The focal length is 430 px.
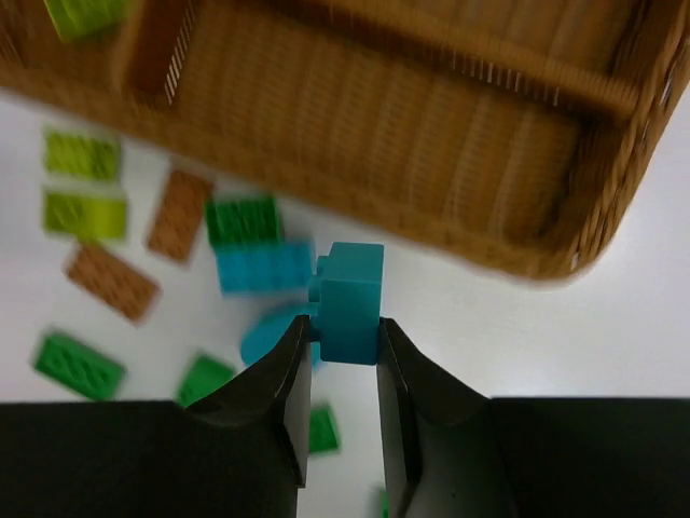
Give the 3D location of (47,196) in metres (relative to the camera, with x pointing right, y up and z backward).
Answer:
(-0.202, 0.045, -0.278)

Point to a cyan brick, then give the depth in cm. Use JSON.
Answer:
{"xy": [350, 295], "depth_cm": 12.8}

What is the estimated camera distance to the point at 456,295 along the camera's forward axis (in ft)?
0.936

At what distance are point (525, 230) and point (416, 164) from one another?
3.19 inches

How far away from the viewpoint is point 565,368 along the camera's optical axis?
0.288 m

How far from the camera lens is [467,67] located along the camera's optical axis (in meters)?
0.240

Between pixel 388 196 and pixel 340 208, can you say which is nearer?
pixel 340 208

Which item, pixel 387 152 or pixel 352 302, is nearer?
pixel 352 302

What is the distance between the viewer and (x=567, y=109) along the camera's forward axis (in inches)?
9.66

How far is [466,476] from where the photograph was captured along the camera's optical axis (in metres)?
0.049

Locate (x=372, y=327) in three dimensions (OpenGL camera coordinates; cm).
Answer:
(0.6, -2.0, -13.2)

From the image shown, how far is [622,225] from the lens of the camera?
0.885 ft

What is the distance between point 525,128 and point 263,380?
239 millimetres

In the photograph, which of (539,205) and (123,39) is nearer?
(123,39)

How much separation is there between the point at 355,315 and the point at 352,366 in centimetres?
17.7

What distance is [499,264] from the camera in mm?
221

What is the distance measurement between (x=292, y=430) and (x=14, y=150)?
1.069 feet

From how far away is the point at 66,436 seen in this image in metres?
0.032
